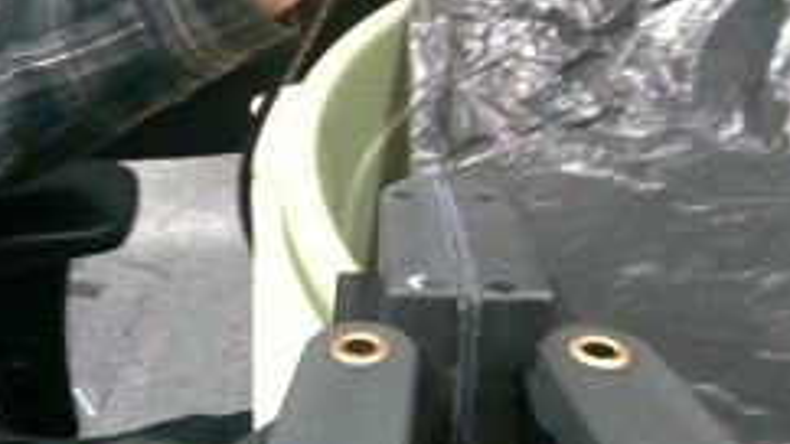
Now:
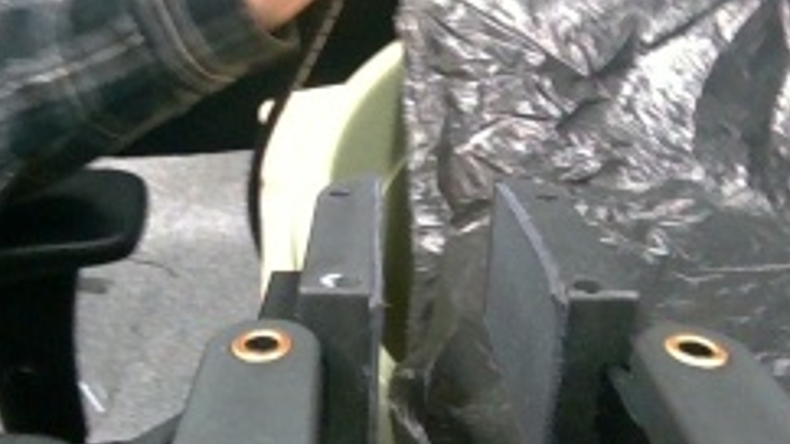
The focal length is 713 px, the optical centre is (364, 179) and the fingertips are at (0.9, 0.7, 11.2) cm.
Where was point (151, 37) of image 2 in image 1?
[154, 22]
